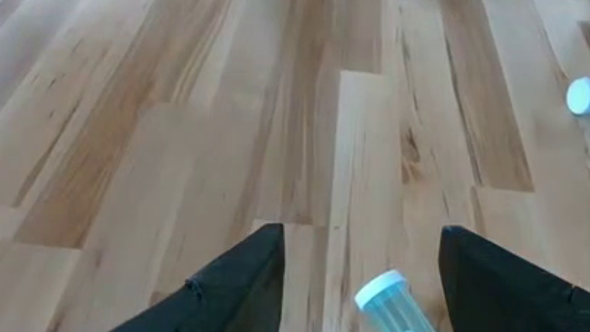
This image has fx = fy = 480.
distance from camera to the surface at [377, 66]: 37.0 cm
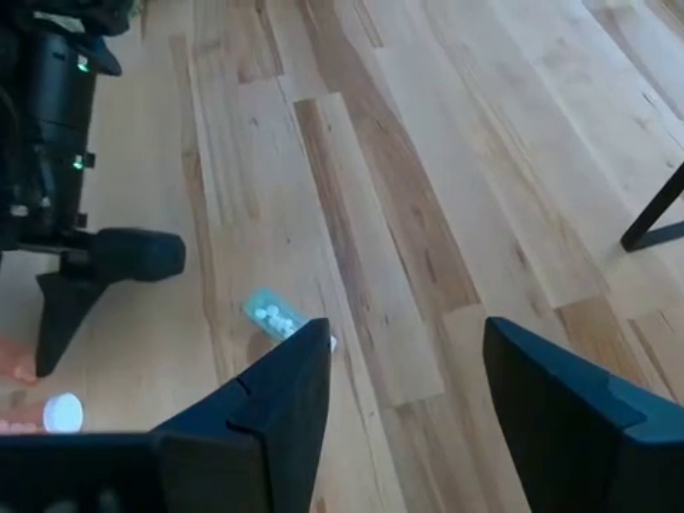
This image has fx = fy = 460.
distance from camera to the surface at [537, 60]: 42.2 cm
